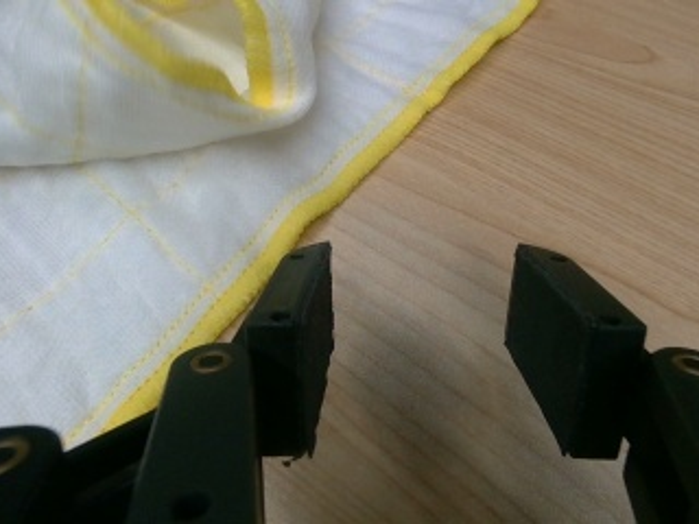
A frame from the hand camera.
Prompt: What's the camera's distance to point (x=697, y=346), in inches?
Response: 5 in

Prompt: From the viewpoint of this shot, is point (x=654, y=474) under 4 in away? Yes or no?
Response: yes

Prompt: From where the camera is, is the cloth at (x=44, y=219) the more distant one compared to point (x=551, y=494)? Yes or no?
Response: yes

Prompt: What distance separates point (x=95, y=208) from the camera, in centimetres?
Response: 15 cm

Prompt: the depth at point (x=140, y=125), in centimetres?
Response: 15 cm

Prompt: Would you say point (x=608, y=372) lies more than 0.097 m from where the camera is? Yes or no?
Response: no

